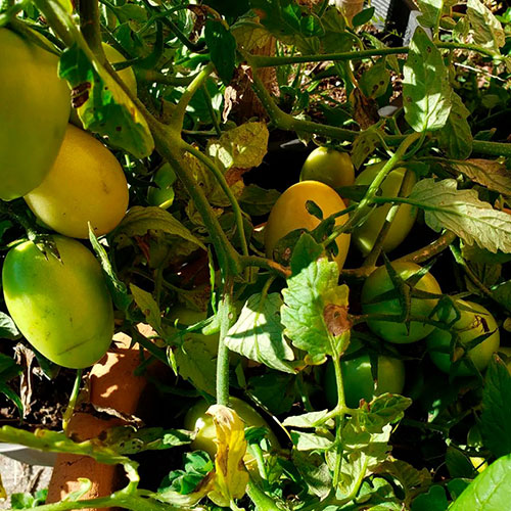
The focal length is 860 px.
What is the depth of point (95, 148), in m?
0.46
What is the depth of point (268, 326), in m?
0.44
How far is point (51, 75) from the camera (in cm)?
37.8
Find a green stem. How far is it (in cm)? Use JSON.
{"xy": [223, 345], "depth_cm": 46.2}
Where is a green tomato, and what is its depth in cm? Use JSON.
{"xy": [210, 430], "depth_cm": 55.5}
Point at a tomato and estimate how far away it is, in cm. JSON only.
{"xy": [81, 188], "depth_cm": 44.8}
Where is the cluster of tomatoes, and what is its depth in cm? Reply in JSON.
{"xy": [381, 282], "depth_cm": 55.1}
